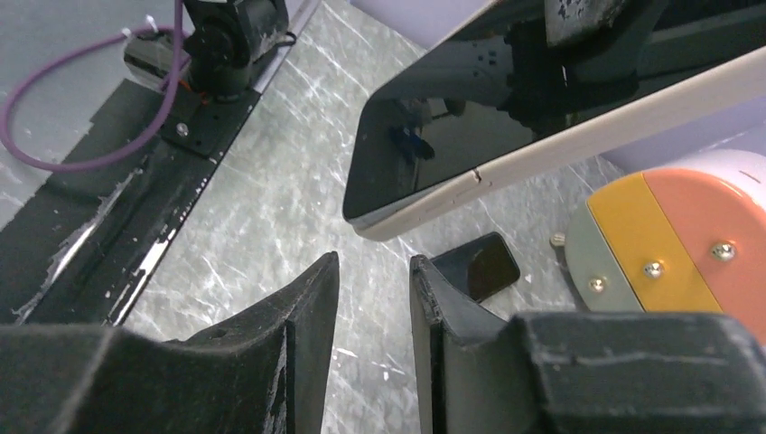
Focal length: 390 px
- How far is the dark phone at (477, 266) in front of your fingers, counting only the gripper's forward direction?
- About 201 millimetres, forward only.
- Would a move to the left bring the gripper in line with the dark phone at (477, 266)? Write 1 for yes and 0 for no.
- 0
